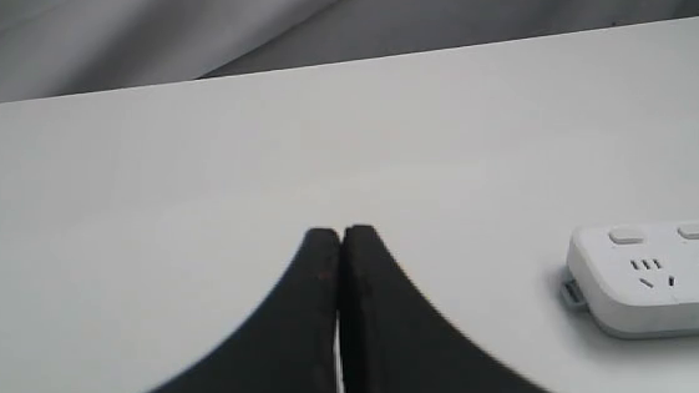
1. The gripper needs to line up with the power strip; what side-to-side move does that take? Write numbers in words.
Right: seven inches.
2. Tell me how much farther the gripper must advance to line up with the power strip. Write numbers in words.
Seven inches.
